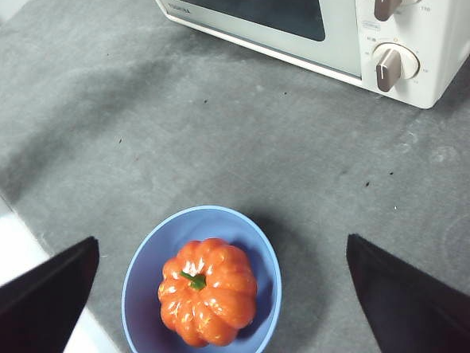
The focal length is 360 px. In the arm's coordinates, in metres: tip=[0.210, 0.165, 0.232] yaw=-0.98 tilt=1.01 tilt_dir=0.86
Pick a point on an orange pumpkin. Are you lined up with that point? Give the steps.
Orange pumpkin: pixel (208, 300)
Where the gripper would land if it went straight down: (324, 333)
Error right in the picture: about -0.072 m
Error up in the picture: about 0.017 m
Picture right, in the arm's axes = (cos(yaw), sin(yaw)) = (cos(-0.98), sin(-0.98)) = (0.557, -0.830)
Picture up, in the arm's axes = (-sin(yaw), cos(yaw)) = (0.830, 0.557)
Move = error right * picture right + error up * picture up = -0.072 * (0.557, -0.830) + 0.017 * (0.830, 0.557) = (-0.026, 0.069) m
New position = tip + move = (0.210, 0.165) + (-0.026, 0.069) = (0.184, 0.234) m
Distance to move = sqrt((-0.026)^2 + 0.069^2) = 0.074 m
Lined up (within 0.02 m)? 0.074 >= 0.02, so no
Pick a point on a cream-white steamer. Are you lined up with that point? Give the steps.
Cream-white steamer: pixel (335, 18)
Where the gripper would land if it went straight down: (324, 333)
Error right in the picture: about 0.060 m
Error up in the picture: about 0.210 m
Picture right, in the arm's axes = (cos(yaw), sin(yaw)) = (cos(-0.98), sin(-0.98)) = (0.557, -0.830)
Picture up, in the arm's axes = (-sin(yaw), cos(yaw)) = (0.830, 0.557)
Move = error right * picture right + error up * picture up = 0.060 * (0.557, -0.830) + 0.210 * (0.830, 0.557) = (0.208, 0.067) m
New position = tip + move = (0.210, 0.165) + (0.208, 0.067) = (0.418, 0.232) m
Distance to move = sqrt(0.208^2 + 0.067^2) = 0.219 m
Lined up (within 0.02 m)? 0.219 >= 0.02, so no
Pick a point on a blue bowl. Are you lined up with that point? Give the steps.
Blue bowl: pixel (140, 290)
Where the gripper would land if it went straight down: (324, 333)
Error right in the picture: about -0.142 m
Error up in the picture: about 0.034 m
Picture right, in the arm's axes = (cos(yaw), sin(yaw)) = (cos(-0.98), sin(-0.98)) = (0.557, -0.830)
Picture up, in the arm's axes = (-sin(yaw), cos(yaw)) = (0.830, 0.557)
Move = error right * picture right + error up * picture up = -0.142 * (0.557, -0.830) + 0.034 * (0.830, 0.557) = (-0.051, 0.137) m
New position = tip + move = (0.210, 0.165) + (-0.051, 0.137) = (0.159, 0.302) m
Distance to move = sqrt((-0.051)^2 + 0.137^2) = 0.146 m
Lined up (within 0.02 m)? 0.146 >= 0.02, so no
